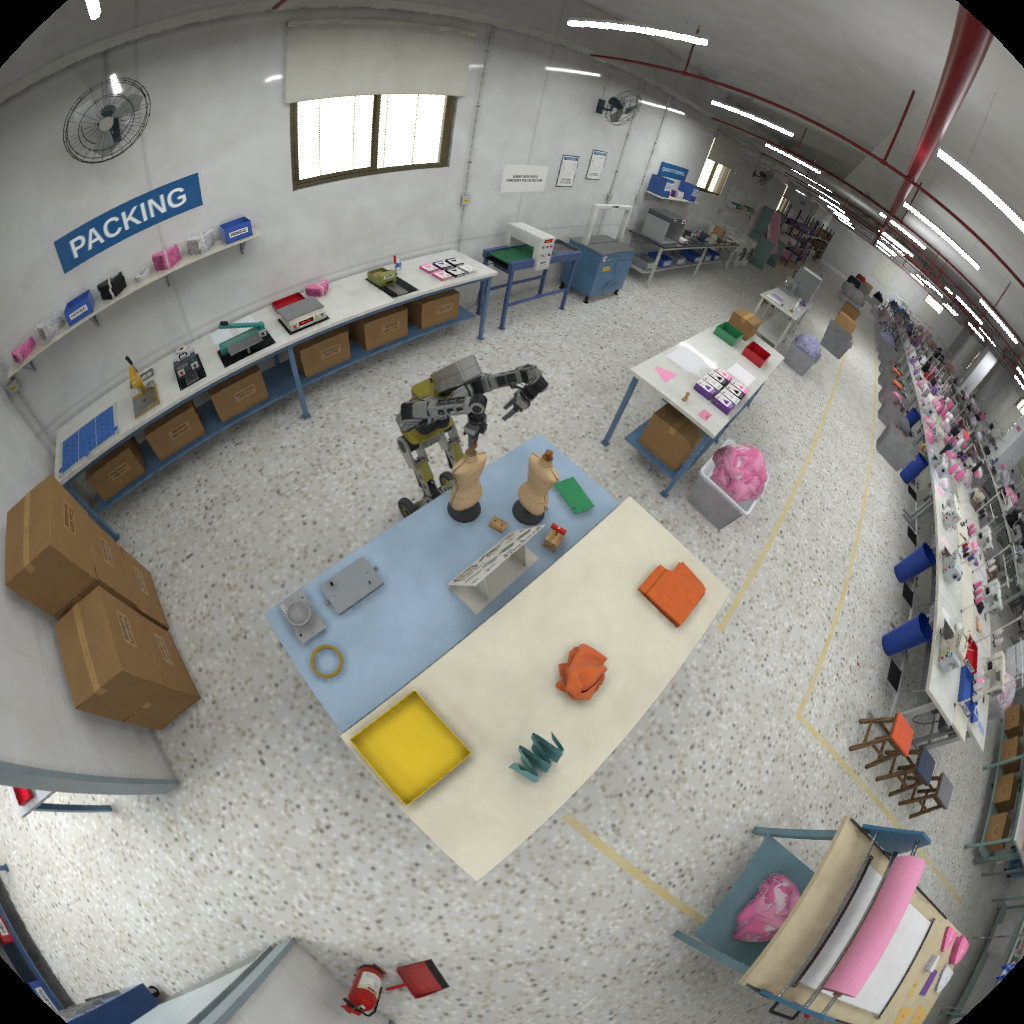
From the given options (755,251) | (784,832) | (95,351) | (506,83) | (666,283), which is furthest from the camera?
(755,251)

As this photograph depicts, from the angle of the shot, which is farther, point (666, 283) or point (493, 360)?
point (666, 283)

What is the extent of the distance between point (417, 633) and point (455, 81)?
4.141 m

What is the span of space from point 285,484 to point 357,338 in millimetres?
1555

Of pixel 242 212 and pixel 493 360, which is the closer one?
pixel 242 212

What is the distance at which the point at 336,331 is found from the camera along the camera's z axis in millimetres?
3031

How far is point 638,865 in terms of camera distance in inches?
67.50

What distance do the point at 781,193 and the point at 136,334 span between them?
622.63 inches

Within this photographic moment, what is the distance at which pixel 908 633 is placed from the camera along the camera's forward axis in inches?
97.66

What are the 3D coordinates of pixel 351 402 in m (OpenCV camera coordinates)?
(-1.406, -0.959, 3.305)

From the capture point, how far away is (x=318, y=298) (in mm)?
2803

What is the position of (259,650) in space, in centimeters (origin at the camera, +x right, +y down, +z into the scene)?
(-155.7, 85.4, 208.9)

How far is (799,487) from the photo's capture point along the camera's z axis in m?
3.748

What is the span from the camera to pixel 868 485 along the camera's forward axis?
163.71 inches

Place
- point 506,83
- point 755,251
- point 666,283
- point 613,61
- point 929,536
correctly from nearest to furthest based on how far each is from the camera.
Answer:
point 506,83 → point 613,61 → point 929,536 → point 666,283 → point 755,251

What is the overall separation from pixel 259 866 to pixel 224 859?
0.783 feet

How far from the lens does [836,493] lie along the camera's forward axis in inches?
152.11

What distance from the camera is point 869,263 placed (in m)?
16.183

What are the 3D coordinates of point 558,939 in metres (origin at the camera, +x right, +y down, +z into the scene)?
(0.266, 2.444, 1.403)

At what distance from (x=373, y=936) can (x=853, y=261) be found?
34.604 meters

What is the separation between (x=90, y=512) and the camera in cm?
185.9

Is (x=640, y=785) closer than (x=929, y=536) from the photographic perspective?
Yes

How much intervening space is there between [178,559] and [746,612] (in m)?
4.320
